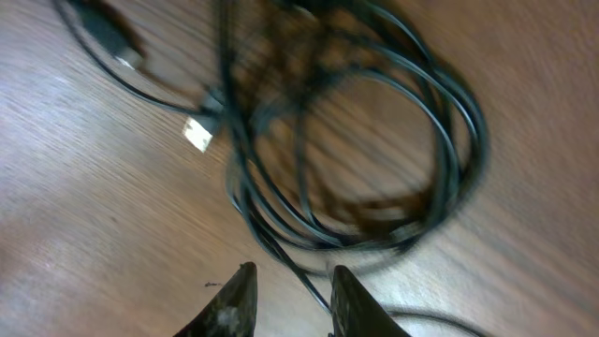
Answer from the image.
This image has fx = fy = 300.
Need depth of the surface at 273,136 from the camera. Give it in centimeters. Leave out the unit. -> 15.1
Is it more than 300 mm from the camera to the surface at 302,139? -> No.
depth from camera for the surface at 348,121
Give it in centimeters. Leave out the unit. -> 14.3
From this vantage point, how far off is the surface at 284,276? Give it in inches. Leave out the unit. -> 7.1
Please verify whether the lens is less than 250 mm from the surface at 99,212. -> Yes.
